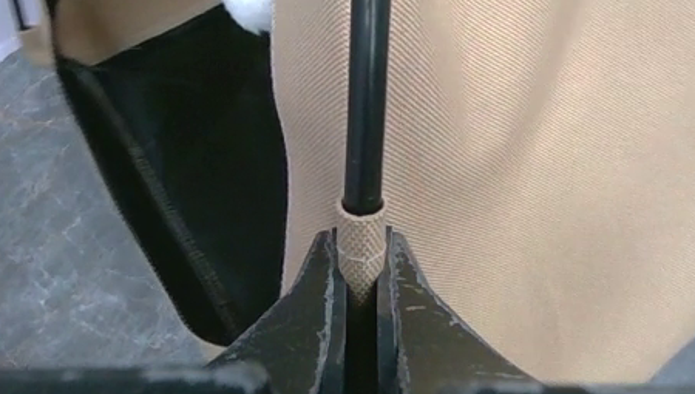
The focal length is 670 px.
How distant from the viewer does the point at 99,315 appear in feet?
1.366

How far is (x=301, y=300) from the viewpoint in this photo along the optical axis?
0.102 m

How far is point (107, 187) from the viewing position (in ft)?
1.455

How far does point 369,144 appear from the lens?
0.121m

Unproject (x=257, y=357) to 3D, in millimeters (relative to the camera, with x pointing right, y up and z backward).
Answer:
(-11, -19, -81)

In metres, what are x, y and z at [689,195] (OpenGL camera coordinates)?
(0.119, 0.001, -0.226)

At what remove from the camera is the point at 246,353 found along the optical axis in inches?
3.27

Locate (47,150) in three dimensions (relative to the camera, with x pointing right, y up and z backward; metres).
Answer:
(-0.210, 0.033, -0.473)

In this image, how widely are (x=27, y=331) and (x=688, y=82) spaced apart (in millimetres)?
387

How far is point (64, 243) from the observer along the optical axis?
1.444ft

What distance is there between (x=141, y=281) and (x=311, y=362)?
36.7 centimetres

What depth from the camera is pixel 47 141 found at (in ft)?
1.563

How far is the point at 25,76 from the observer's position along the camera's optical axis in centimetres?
50.5

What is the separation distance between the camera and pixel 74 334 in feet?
1.355
